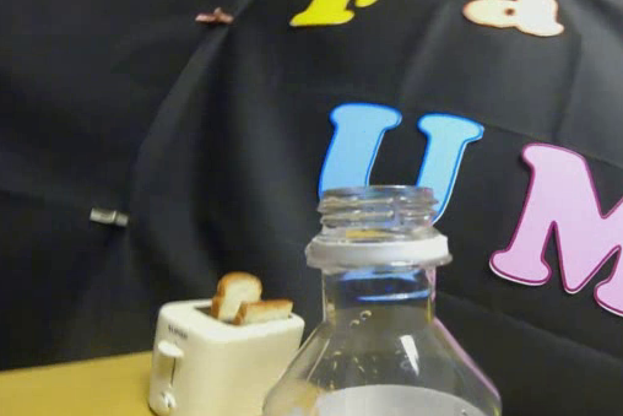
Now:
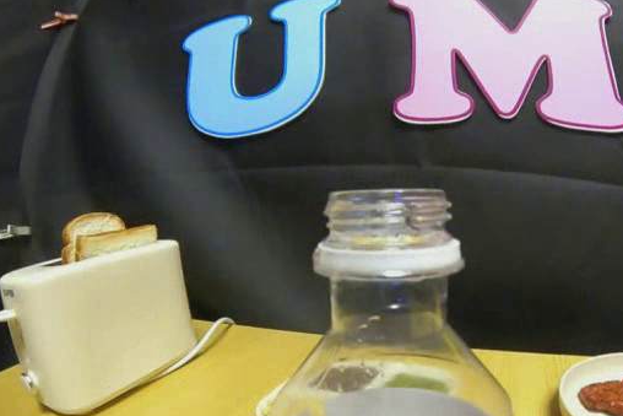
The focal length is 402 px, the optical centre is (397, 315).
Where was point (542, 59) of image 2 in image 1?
[616, 248]
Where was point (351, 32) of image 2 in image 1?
[480, 172]
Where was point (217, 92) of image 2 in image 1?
[351, 179]
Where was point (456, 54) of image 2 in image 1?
[554, 226]
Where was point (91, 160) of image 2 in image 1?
[206, 181]
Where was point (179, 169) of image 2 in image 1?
[294, 234]
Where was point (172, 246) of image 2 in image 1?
[294, 320]
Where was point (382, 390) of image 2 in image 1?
moved
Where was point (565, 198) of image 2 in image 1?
[586, 362]
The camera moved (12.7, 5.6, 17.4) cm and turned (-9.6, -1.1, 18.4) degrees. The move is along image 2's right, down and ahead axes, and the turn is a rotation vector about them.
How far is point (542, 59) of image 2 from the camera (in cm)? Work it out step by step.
Same point in image 1: (616, 248)
Lens distortion: too large to triangulate
Depth ≈ 44.1 cm
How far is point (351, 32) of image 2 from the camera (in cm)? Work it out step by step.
Same point in image 1: (480, 172)
Lens distortion: too large to triangulate
Depth ≈ 48.7 cm
